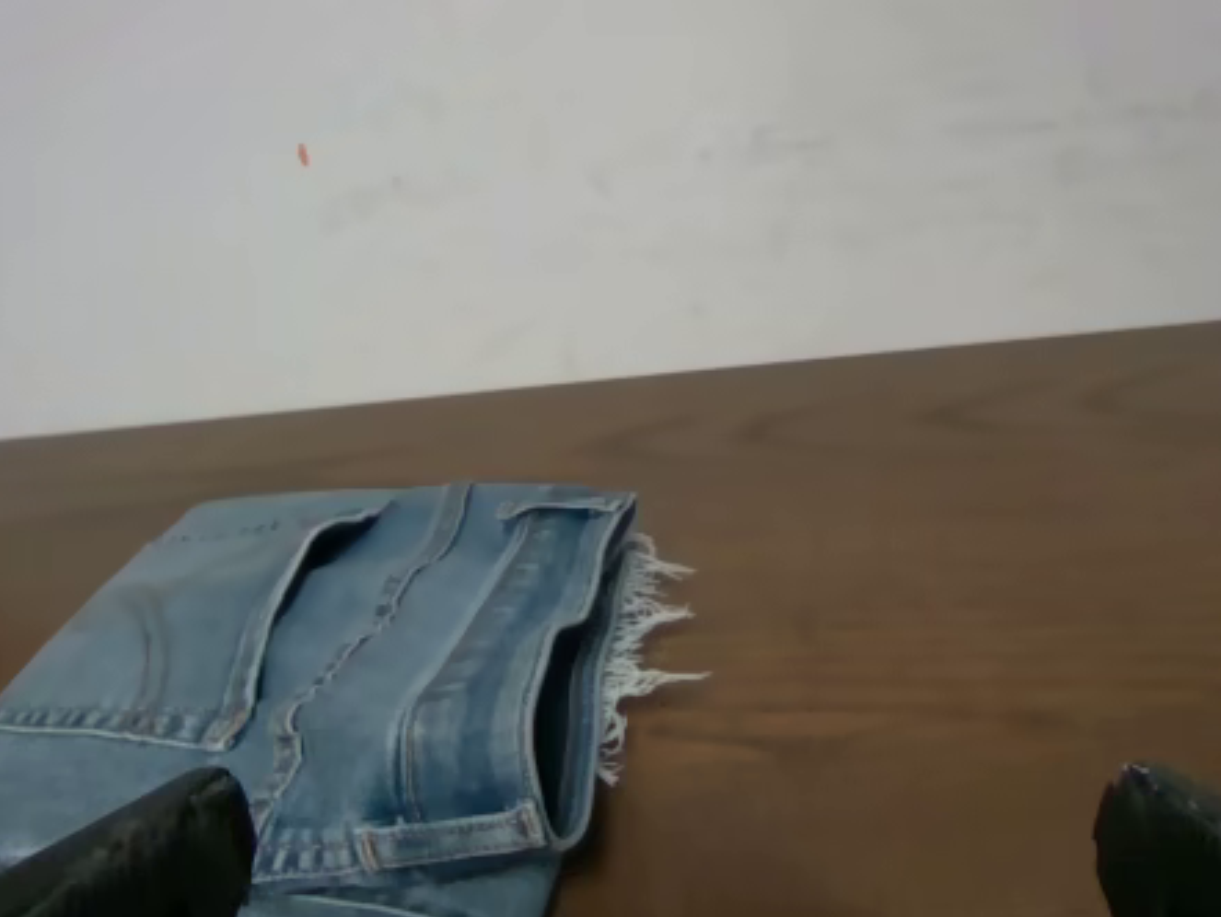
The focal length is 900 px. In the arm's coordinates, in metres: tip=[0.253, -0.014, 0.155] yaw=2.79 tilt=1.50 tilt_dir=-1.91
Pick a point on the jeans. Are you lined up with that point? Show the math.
Jeans: pixel (360, 644)
Spot straight below the gripper: below the image
Offset right in the image ~ -0.112 m
Offset up in the image ~ 0.165 m
Image right, in the arm's axes = (cos(yaw), sin(yaw)) = (cos(2.79), sin(2.79)) = (-0.939, 0.344)
Image up, in the arm's axes = (-sin(yaw), cos(yaw)) = (-0.344, -0.939)
Move = offset right * image right + offset up * image up = -0.112 * (-0.939, 0.344) + 0.165 * (-0.344, -0.939) = (0.048, -0.193) m
New position = tip + move = (0.253, -0.014) + (0.048, -0.193) = (0.301, -0.207) m
Distance to move = sqrt(0.048**2 + (-0.193)**2) = 0.199 m
Lined up (within 0.02 m)? 0.199 >= 0.02, so no
